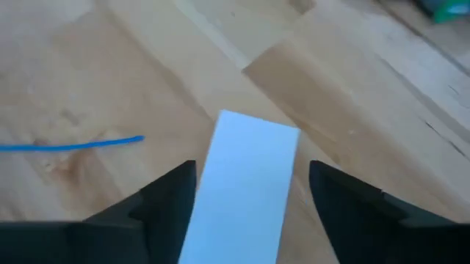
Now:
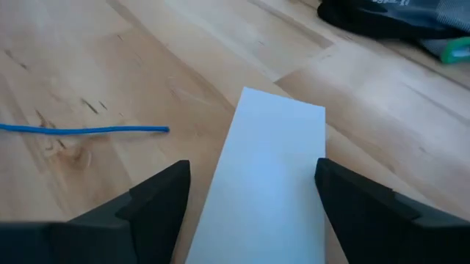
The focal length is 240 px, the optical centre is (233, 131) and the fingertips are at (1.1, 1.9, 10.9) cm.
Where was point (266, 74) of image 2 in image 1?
[234, 59]
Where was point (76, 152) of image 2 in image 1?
[70, 165]
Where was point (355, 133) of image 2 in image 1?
[313, 127]
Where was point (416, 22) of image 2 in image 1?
out of view
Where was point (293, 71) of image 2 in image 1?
[263, 52]
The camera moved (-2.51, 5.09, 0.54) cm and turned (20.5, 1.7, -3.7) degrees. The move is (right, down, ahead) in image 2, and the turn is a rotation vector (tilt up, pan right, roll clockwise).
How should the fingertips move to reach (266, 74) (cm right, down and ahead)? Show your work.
Same point in image 1: (234, 59)
Lens distortion: small
Corrected for the turn = (234, 59) rotated by (-20.5, -1.7, 3.7) degrees = (229, 147)
Shift in y = 147 - 74 = 73 px
Pixels from centre = 147 - 131 = 16 px
Depth = (focal length * move down - pixels from centre * move ahead) / shift = (240 * 5.09 - 16 * 0.54) / 73 = (1221.6 - 8.64) / 73 = 1212.96 / 73 = 16.6 cm
Right of the camera = (x - centre x) * depth / focal length = (266 - 233) * 16.6 / 240 = 2.3 cm
Down from the camera = (y - centre y) * depth / focal length = (74 - 131) * 16.6 / 240 = -3.9 cm
From the fingertips = (right, down, depth) - fingertips = (2.3, -3.9, 16.6) - (1.1, 1.9, 10.9) = (1.2, -5.8, 5.7) cm
Between the fingers? no
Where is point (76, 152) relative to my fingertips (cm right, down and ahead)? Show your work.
Same point in image 1: (70, 165)
Lens distortion: small
Corrected for the turn = (70, 165) rotated by (-20.5, -1.7, 3.7) degrees = (34, 250)
Shift in y = 250 - 152 = 98 px
Pixels from centre = 250 - 131 = 119 px
Depth = (focal length * move down - pixels from centre * move ahead) / shift = (240 * 5.09 - 119 * 0.54) / 98 = (1221.6 - 64.26) / 98 = 1157.34 / 98 = 11.8 cm
Right of the camera = (x - centre x) * depth / focal length = (76 - 233) * 11.8 / 240 = -7.7 cm
Down from the camera = (y - centre y) * depth / focal length = (152 - 131) * 11.8 / 240 = 1.0 cm
From the fingertips = (right, down, depth) - fingertips = (-7.7, 1.0, 11.8) - (1.1, 1.9, 10.9) = (-8.8, -0.9, 0.9) cm
Between the fingers? no
